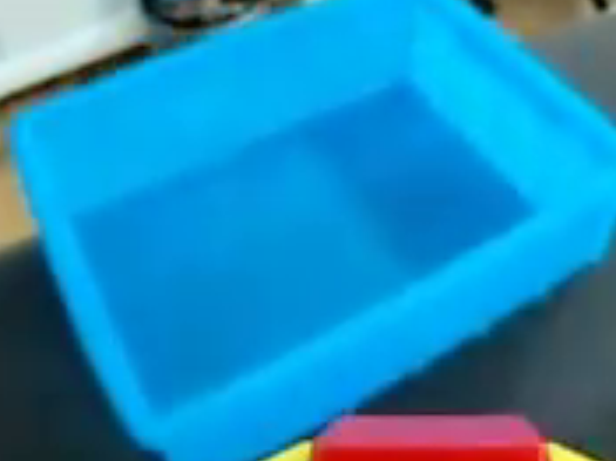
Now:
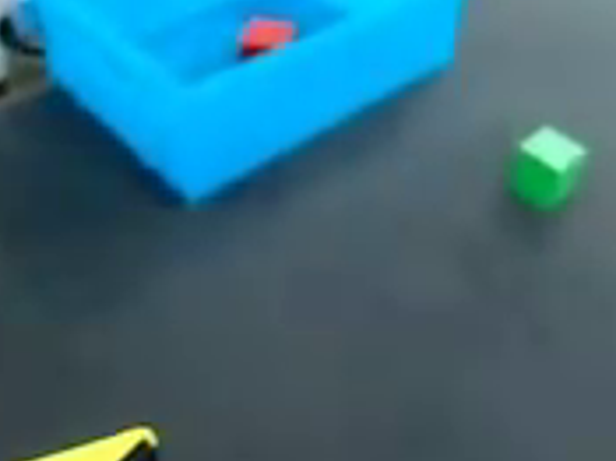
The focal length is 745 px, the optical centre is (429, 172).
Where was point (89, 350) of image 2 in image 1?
out of view
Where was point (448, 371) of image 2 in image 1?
out of view
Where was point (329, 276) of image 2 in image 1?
out of view
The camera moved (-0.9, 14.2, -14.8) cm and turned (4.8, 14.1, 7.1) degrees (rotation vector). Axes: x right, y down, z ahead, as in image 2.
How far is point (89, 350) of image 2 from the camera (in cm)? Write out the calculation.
In image 1: out of view, so can't triangulate
Estimated depth ≈ 28.6 cm
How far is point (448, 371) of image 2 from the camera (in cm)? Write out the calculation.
In image 1: out of view, so can't triangulate
Estimated depth ≈ 31.7 cm
